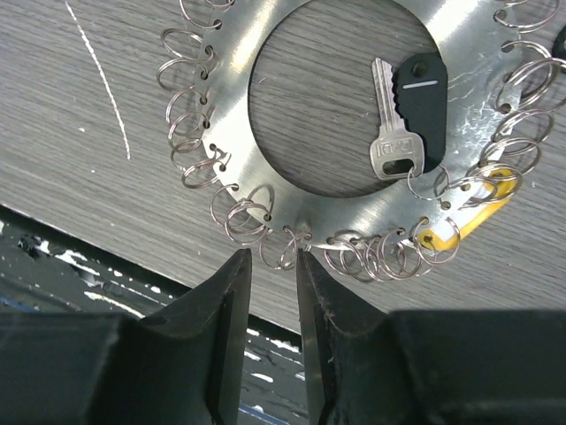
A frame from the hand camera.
Should the black tag seen at 424,93 be moved right or left so that it lands in the horizontal middle of the photo?
left
Assuming the gripper stays put, which way should the yellow tag seen at 469,213 be moved to align with it? Answer left or right.
left
Is the robot hand farther right than the silver key?
no
